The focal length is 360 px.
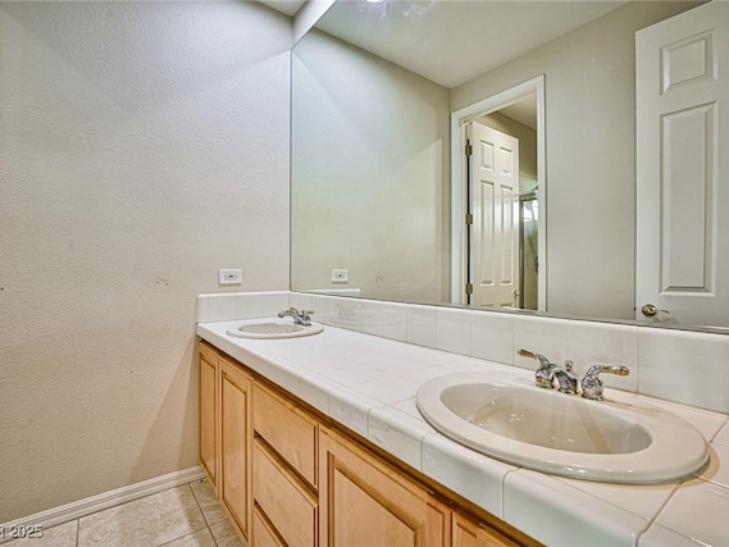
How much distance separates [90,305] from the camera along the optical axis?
5.28 feet

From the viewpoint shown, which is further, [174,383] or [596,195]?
[174,383]

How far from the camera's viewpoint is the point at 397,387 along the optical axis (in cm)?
82

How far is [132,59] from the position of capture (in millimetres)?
1702

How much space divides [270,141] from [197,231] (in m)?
0.66

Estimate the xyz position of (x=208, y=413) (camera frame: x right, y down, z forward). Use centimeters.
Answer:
(-72, 65, 170)

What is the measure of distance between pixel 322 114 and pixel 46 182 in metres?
1.30

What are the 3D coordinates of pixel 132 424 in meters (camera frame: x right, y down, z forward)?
(-1.06, 0.69, 1.71)

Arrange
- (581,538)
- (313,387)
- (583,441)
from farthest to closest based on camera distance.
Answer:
(313,387), (583,441), (581,538)

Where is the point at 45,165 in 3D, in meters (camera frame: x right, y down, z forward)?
(-1.28, -0.43, 1.52)

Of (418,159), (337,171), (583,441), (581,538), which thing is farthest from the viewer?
(337,171)

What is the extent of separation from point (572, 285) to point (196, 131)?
1828 mm

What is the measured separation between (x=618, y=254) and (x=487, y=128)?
2.00ft

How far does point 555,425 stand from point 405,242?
38.5 inches

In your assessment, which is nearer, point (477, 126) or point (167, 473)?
point (477, 126)

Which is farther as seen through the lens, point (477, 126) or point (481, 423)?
point (477, 126)

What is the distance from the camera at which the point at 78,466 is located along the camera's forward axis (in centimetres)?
159

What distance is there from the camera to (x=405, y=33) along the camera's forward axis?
1.62m

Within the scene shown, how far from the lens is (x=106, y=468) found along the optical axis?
65.0 inches

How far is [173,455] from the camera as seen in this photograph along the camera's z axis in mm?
1800

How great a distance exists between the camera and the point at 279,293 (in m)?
2.10

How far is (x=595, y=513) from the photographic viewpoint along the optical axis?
14.9 inches

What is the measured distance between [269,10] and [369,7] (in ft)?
2.30
